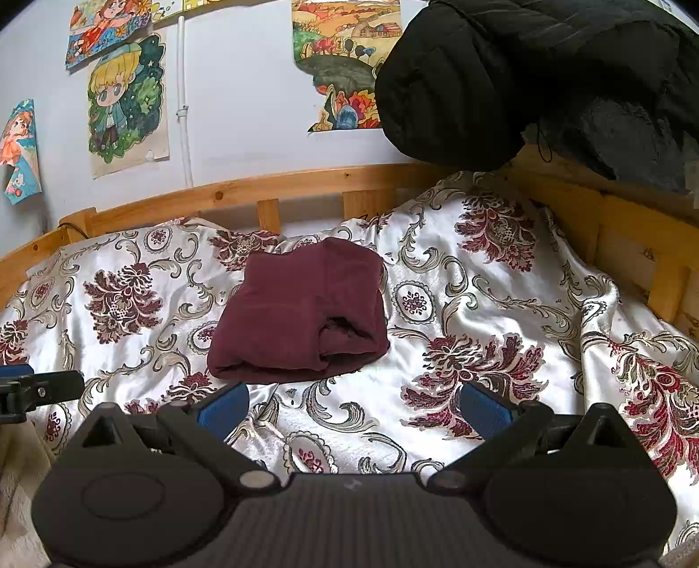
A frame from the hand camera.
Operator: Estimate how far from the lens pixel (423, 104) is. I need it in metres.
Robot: 0.425m.
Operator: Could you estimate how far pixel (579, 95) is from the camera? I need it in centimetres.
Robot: The camera is 30.6cm from pixel (579, 95).
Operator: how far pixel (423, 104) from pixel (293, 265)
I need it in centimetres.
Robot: They're about 32.7cm apart.
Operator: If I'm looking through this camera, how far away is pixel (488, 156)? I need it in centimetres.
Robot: Approximately 45.4cm.
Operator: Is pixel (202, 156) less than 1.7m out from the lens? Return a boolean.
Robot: true
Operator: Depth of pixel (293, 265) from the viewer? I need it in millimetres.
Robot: The depth is 538mm.
